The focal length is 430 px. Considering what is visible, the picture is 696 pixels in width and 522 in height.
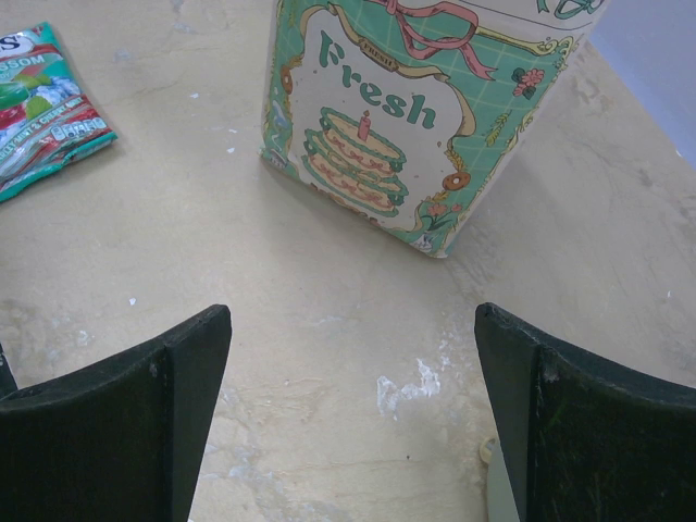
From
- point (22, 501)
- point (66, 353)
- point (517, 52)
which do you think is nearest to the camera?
point (22, 501)

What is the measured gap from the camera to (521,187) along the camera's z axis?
1.487ft

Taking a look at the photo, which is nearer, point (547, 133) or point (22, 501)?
point (22, 501)

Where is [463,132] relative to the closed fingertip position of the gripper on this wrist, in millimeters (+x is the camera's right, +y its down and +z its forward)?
(66, -96, 105)

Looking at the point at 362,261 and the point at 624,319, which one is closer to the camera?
the point at 362,261

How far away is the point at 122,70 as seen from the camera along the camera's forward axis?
41.8 cm

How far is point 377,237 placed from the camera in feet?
1.337

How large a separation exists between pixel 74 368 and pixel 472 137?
13.37 inches

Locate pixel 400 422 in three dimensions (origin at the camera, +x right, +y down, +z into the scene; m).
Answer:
(0.038, 0.131, 0.359)

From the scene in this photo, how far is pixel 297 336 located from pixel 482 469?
19.2 cm

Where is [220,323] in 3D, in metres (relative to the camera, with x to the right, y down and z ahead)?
(-0.044, 0.018, 0.138)

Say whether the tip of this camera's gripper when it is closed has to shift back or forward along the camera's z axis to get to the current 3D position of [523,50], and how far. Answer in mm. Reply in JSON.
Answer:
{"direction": "forward", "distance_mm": 56}

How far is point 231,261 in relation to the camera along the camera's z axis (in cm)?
37.8

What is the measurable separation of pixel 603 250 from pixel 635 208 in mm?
75

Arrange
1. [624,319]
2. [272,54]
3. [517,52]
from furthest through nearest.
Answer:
[624,319], [272,54], [517,52]

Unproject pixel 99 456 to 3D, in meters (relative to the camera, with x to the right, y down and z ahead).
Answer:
(-0.045, 0.033, 0.074)

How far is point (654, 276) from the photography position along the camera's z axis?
446mm

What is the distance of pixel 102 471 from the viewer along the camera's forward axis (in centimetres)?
7.4

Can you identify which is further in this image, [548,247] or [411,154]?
[548,247]

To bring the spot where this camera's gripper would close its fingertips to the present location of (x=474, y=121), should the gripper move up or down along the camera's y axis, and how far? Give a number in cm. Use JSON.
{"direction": "up", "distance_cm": 10.0}

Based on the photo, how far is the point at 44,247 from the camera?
1.165 feet

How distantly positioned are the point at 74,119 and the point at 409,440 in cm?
39.8

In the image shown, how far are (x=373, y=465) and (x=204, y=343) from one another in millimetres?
267

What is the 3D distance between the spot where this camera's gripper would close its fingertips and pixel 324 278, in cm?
23.9

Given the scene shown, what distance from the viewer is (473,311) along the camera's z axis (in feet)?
1.315

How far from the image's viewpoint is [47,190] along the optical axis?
0.370m

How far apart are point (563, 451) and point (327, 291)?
30.5 centimetres
